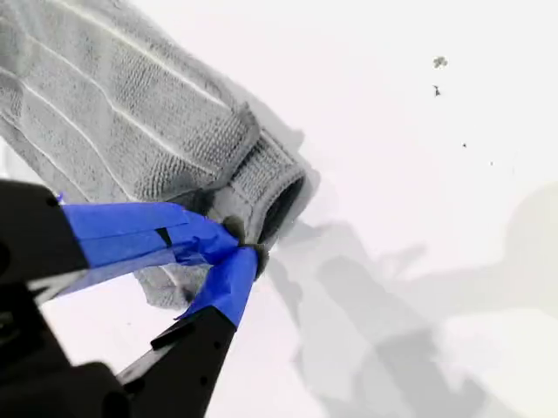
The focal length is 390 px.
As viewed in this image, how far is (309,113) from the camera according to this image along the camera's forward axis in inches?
6.42

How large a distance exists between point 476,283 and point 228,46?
140 millimetres

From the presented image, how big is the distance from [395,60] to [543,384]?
0.130 meters

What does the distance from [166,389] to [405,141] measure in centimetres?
11.5

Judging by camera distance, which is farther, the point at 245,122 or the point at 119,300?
the point at 119,300

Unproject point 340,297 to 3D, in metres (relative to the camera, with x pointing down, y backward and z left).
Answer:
(0.040, -0.178, -0.026)

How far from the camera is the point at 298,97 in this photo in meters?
0.163

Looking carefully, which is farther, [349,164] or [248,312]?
[248,312]

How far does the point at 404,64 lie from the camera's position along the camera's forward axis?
5.56 inches

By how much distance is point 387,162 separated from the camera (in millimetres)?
153

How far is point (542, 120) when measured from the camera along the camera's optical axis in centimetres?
12.5

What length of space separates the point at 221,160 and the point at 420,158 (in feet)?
0.242

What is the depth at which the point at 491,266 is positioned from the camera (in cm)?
14.4

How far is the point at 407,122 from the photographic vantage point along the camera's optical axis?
14.5 cm

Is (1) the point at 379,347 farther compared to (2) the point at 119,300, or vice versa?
(2) the point at 119,300

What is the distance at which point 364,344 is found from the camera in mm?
178

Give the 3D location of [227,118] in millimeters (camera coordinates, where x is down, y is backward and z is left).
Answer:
(-33, -144, 20)

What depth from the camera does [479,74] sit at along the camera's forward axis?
13.1 cm

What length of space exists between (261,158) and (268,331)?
98mm

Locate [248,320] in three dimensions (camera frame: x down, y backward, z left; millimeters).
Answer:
(59, -208, 18)

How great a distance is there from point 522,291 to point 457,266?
23 millimetres
